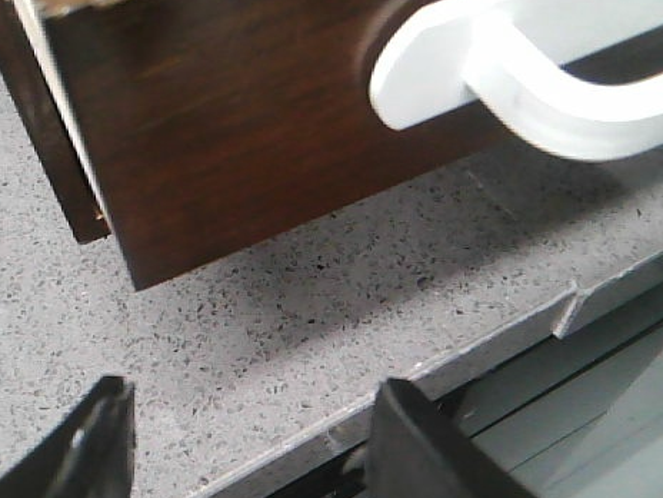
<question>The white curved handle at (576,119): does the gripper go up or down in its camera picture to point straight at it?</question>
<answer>Up.</answer>
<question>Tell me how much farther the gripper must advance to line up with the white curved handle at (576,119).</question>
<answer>2.6 cm.</answer>
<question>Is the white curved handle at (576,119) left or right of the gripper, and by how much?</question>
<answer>5.8 cm to the right.</answer>
